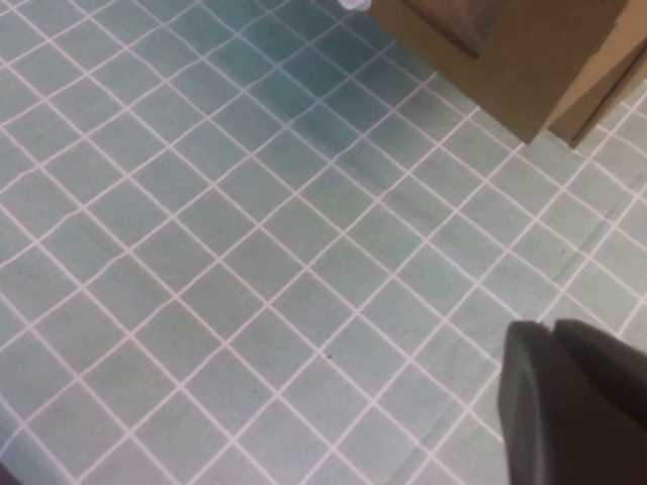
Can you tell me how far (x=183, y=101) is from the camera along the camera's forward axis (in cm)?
49.1

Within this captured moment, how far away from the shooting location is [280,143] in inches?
18.94

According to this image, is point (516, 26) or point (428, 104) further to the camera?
point (428, 104)

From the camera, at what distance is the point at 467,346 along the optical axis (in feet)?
1.374

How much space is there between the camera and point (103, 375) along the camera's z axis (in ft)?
1.266

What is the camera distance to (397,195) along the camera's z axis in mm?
470

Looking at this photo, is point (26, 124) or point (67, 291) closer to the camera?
point (67, 291)

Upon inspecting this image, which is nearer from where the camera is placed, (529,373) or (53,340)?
(529,373)

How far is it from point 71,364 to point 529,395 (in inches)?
14.59

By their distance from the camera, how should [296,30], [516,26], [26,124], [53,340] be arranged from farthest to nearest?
[296,30], [26,124], [53,340], [516,26]

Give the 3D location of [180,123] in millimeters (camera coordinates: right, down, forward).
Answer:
(-106, -99, 481)

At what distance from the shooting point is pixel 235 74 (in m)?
0.509

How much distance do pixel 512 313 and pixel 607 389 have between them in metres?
0.376

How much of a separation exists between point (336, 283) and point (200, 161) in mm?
142

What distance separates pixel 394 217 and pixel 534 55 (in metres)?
0.201

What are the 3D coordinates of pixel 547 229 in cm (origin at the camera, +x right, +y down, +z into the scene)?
(17.7, -1.5, 46.9)

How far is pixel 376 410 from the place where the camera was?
0.392 m

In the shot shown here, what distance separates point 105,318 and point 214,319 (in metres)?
0.070

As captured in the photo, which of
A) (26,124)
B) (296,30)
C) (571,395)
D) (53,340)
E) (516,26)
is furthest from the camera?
(296,30)

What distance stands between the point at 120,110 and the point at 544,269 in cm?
34.5

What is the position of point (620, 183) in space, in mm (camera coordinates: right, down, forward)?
(245, -53, 496)

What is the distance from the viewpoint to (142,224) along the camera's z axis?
43.6 centimetres

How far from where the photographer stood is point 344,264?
1.437 ft
